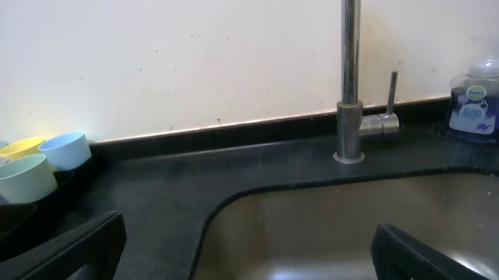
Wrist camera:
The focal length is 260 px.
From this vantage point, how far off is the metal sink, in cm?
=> 40.6 cm
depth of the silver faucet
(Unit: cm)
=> 37.1 cm
